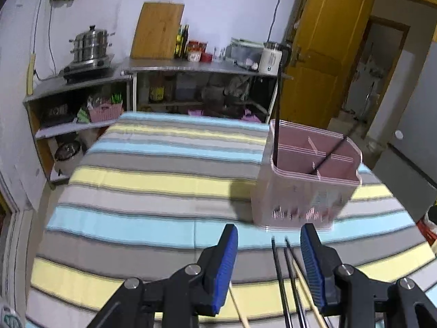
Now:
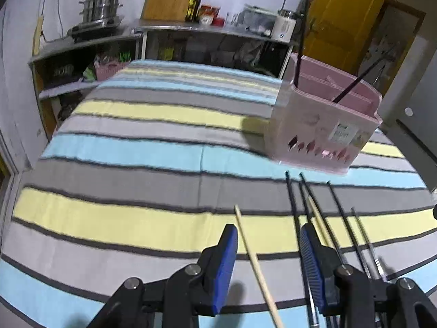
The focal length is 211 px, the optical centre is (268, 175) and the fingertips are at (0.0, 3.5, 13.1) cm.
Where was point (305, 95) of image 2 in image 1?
[284, 174]
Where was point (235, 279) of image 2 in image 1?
out of view
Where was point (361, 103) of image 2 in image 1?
[342, 165]
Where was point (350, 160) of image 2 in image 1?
[334, 217]
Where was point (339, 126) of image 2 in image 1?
[319, 194]
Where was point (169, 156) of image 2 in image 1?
[165, 232]
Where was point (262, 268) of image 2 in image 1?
out of view
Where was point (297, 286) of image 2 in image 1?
out of view
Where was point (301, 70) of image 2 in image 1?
[280, 142]
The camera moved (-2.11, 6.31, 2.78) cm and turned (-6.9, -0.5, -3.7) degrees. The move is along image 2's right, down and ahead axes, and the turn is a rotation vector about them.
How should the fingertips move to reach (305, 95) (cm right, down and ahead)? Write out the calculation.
Same point in image 1: (284, 174)
Lens distortion: too large to triangulate
Depth ≈ 23.6 cm
Right of the camera ≈ 4.5 cm
Down from the camera ≈ -9.5 cm
From the fingertips = (right, down, depth) - fingertips = (4.5, -9.5, 23.6) - (0.0, 3.5, 13.1) = (4.5, -13.0, 10.5) cm
Would the fingertips close on that exact spot? no
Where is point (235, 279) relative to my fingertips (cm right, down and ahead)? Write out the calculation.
Same point in image 1: out of view, so can't triangulate
Depth ≈ 17.2 cm
Right of the camera ≈ -3.0 cm
Down from the camera ≈ 9.4 cm
From the fingertips = (right, down, depth) - fingertips = (-3.0, 9.4, 17.2) - (0.0, 3.5, 13.1) = (-3.0, 5.9, 4.1) cm
Would the fingertips close on that exact spot? no
